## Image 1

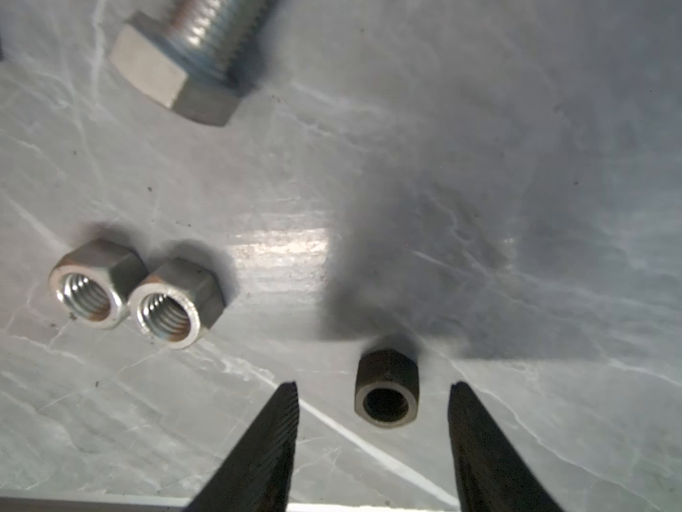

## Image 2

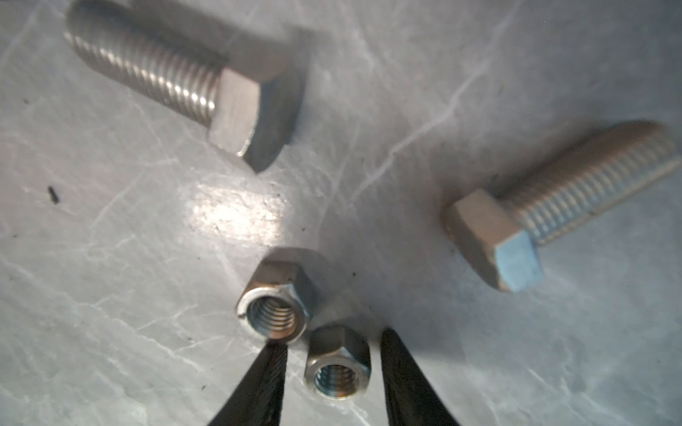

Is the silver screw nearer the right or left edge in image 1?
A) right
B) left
B
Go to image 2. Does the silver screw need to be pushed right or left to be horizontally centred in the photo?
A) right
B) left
B
